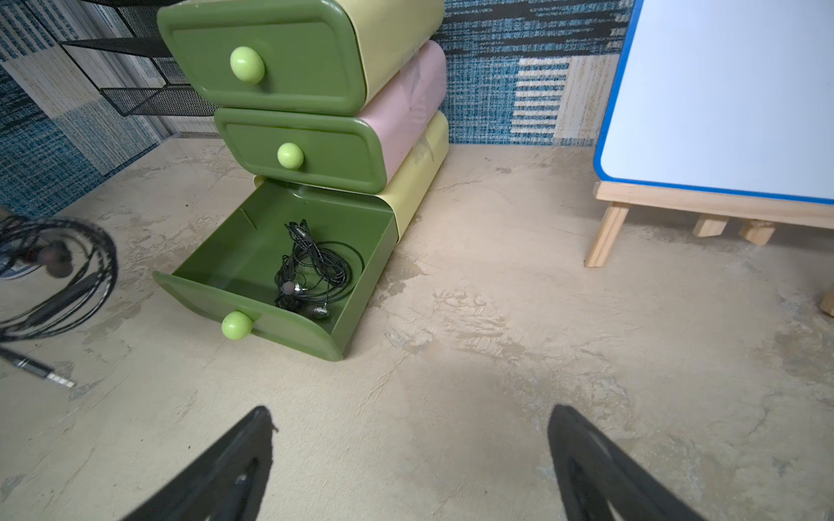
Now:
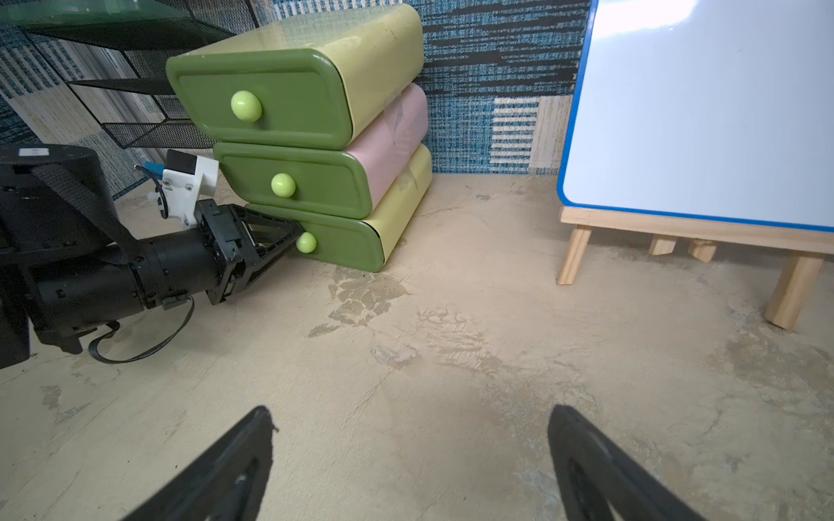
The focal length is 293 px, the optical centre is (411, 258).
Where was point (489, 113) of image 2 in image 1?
[512, 76]
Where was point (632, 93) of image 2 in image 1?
[694, 46]
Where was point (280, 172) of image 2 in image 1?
[286, 141]
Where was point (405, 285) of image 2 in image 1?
[420, 265]
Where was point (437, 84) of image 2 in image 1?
[456, 43]
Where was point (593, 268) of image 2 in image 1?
[625, 249]
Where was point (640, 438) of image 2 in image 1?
[676, 436]
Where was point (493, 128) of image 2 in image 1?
[516, 93]
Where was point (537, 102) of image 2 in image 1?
[567, 63]
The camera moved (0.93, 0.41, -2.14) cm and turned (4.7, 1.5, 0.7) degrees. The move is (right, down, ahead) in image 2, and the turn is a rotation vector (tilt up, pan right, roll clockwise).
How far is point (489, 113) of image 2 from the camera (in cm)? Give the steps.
Same point in image 1: (512, 76)
Lens distortion: small, but non-square pixels can throw off triangulation
Depth by eye ~ 49.7 cm
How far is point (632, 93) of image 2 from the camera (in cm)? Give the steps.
Same point in image 1: (694, 46)
Lens distortion: small, but non-square pixels can throw off triangulation
Depth by eye ~ 24.9 cm
